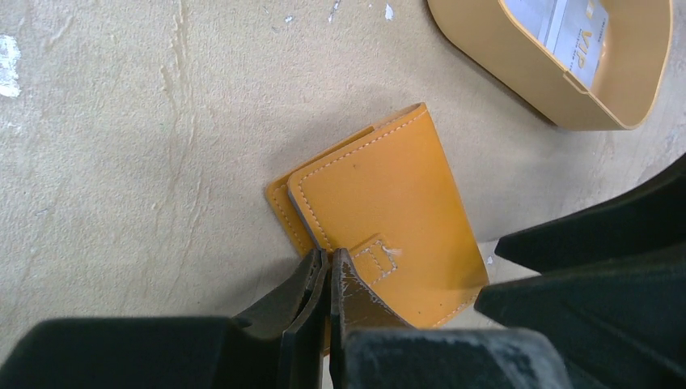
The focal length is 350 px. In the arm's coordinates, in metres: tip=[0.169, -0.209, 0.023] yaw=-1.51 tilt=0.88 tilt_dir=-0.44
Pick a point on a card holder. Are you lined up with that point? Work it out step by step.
Card holder: at (388, 190)
Spot straight below the gripper: (313, 248)
Error right in the image ~ 0.024 m
Error up in the image ~ 0.029 m
Image right, in the arm's axes = (cos(yaw), sin(yaw)) = (cos(-1.51), sin(-1.51)) = (0.061, -0.998)
Image up, in the arm's axes = (-sin(yaw), cos(yaw)) = (0.998, 0.061)
Move = error right * image right + error up * image up = 0.024 * (0.061, -0.998) + 0.029 * (0.998, 0.061) = (0.030, -0.022) m
Target = tip + move = (0.169, -0.209) + (0.030, -0.022) = (0.199, -0.231) m
Distance to move = sqrt(0.030**2 + (-0.022)**2) = 0.037 m
Lined up (within 0.02 m)? 0.037 >= 0.02, so no
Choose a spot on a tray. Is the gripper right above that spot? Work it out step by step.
Tray: at (501, 65)
Spot straight below the gripper: (313, 248)
Error right in the image ~ 0.101 m
Error up in the image ~ 0.094 m
Image right, in the arm's axes = (cos(yaw), sin(yaw)) = (cos(-1.51), sin(-1.51)) = (0.061, -0.998)
Image up, in the arm's axes = (-sin(yaw), cos(yaw)) = (0.998, 0.061)
Move = error right * image right + error up * image up = 0.101 * (0.061, -0.998) + 0.094 * (0.998, 0.061) = (0.100, -0.095) m
Target = tip + move = (0.169, -0.209) + (0.100, -0.095) = (0.269, -0.304) m
Distance to move = sqrt(0.100**2 + (-0.095)**2) = 0.138 m
Lined up (within 0.02 m)? 0.138 >= 0.02, so no
